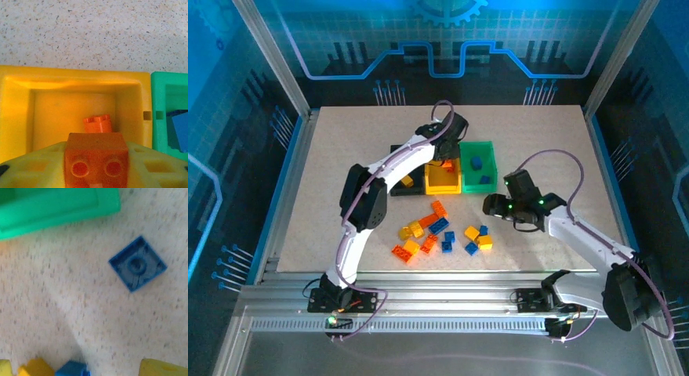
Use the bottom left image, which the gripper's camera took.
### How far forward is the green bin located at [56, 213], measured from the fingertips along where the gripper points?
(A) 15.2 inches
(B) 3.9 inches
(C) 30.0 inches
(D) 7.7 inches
B

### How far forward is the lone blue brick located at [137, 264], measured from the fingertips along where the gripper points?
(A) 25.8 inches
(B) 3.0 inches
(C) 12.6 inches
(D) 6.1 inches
B

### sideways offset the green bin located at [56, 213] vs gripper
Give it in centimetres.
Left: 1.4 centimetres.

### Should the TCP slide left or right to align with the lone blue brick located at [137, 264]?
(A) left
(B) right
B

